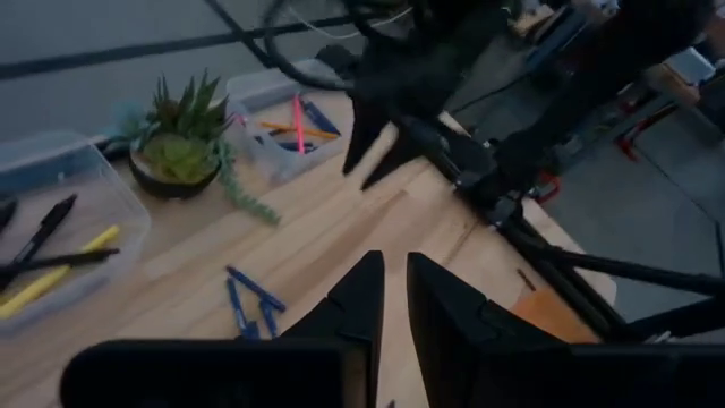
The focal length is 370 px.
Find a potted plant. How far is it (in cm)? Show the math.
Pixel: (182, 153)
Opposite edges: (140, 183), (229, 145)
Apparent span = √((229 − 140)² + (183 − 145)²) = 97 px
Physical span ≈ 10.8 cm
Distance = focal length × physical span ÷ apparent span = 370 × 10.8 ÷ 97 = 41.2 cm
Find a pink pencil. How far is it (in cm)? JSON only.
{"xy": [296, 101], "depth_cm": 63.6}
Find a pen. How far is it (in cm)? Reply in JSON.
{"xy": [59, 211], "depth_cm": 37.0}
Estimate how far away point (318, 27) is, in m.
2.485
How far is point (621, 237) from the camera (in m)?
2.827
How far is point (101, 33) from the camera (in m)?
1.612
